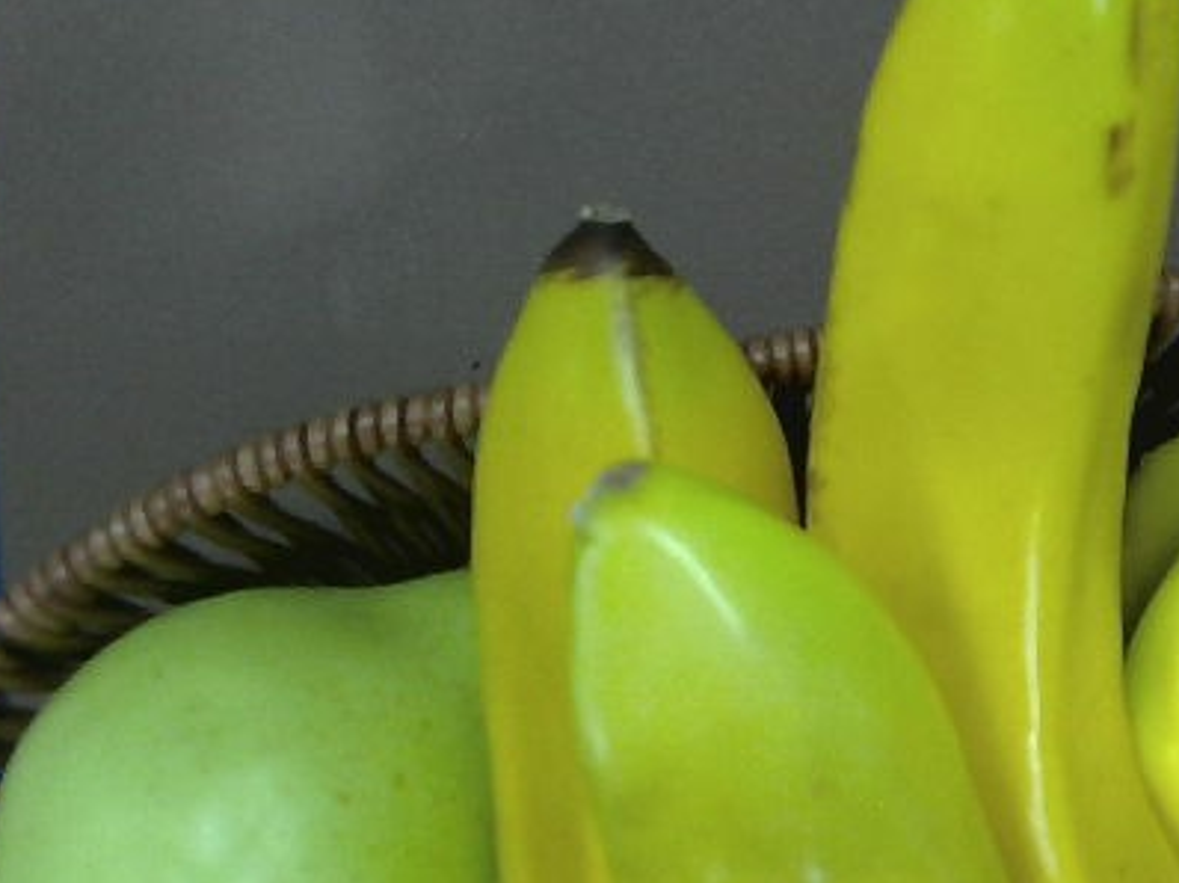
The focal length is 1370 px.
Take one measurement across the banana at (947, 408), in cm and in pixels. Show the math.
Physical span ≈ 3.6 cm
Edge pixels: (813, 416), (1133, 399)
Span in the image = sqrt((1133 - 813)^2 + (416 - 399)^2) = 320 px
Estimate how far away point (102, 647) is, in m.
0.190
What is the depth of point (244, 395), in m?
0.223
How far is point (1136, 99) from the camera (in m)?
0.138
